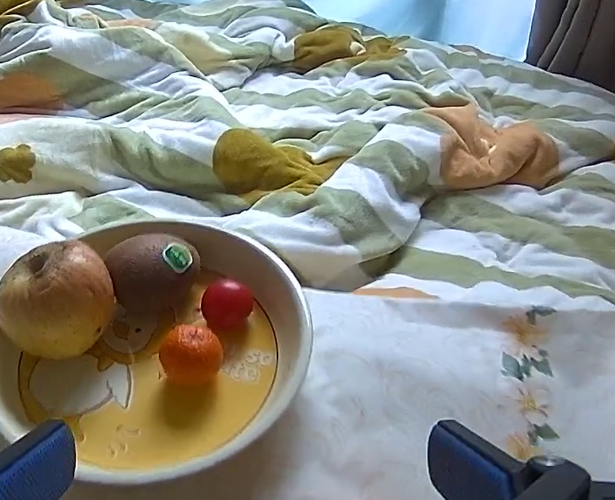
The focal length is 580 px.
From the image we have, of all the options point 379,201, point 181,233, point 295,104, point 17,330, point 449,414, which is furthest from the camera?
point 295,104

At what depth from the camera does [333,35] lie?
44.48 inches

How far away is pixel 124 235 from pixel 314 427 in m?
0.182

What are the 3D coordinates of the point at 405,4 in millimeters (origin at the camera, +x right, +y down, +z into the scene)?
(256, -619, 1390)

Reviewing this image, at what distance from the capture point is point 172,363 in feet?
1.016

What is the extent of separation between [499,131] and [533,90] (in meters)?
0.258

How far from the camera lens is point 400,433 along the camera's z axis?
1.042 feet

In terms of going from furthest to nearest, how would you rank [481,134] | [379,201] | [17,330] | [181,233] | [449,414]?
1. [481,134]
2. [379,201]
3. [181,233]
4. [449,414]
5. [17,330]

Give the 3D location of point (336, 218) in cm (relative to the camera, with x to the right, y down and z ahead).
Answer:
(3.1, -3.4, 64.0)

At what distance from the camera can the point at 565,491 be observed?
0.079m

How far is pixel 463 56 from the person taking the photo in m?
1.149

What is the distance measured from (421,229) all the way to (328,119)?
270 mm

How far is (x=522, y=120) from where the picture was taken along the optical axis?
0.945 meters

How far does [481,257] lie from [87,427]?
549 mm

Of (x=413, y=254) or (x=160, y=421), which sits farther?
(x=413, y=254)

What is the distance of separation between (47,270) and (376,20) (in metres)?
1.318

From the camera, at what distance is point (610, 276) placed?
2.256 feet

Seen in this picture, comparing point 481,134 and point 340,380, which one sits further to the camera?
point 481,134

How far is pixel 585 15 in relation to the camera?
1133 mm

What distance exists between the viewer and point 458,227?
77.0cm

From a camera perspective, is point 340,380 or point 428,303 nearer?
point 340,380

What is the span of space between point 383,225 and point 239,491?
452mm

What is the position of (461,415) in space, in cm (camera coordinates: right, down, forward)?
(9.1, 9.5, 32.8)
